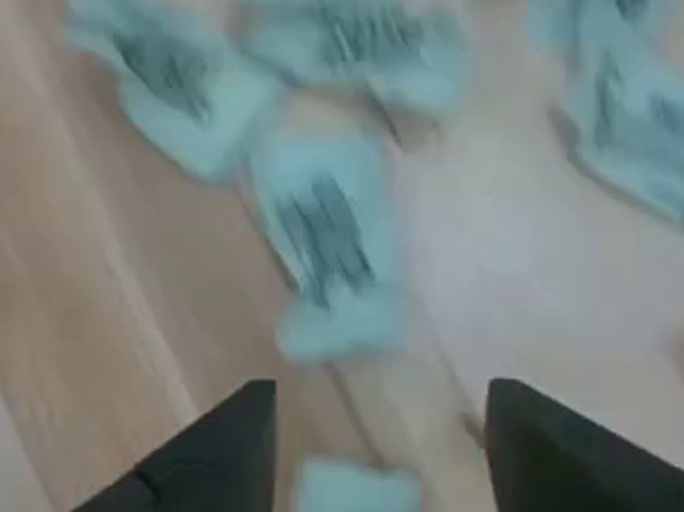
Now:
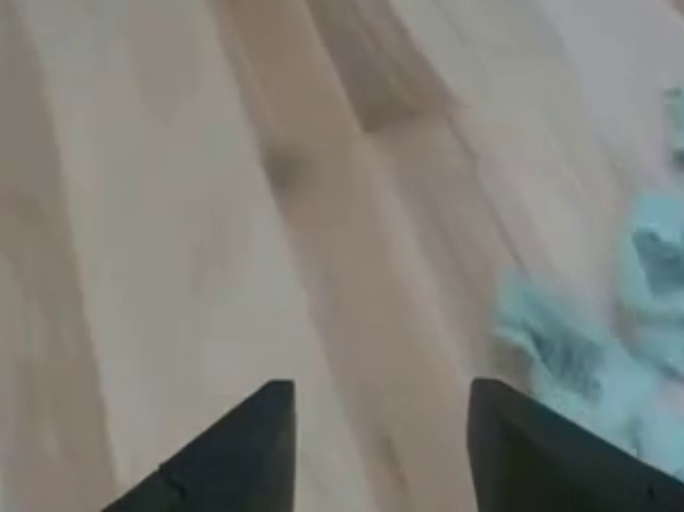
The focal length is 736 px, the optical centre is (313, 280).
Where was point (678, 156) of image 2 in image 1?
out of view
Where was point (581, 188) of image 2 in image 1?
out of view
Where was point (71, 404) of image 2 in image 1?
out of view
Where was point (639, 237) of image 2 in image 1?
out of view
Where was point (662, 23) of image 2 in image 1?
out of view
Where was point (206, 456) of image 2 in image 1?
on the gripper
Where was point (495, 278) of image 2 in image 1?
out of view
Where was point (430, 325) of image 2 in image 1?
out of view
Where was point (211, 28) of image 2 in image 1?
out of view
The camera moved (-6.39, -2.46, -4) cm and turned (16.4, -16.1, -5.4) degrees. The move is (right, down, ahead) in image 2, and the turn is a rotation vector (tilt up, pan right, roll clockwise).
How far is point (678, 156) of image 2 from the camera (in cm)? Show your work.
In image 1: out of view, so can't triangulate
Depth ≈ 26.5 cm
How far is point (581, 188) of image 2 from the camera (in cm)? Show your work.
In image 1: out of view, so can't triangulate
Depth ≈ 26.9 cm
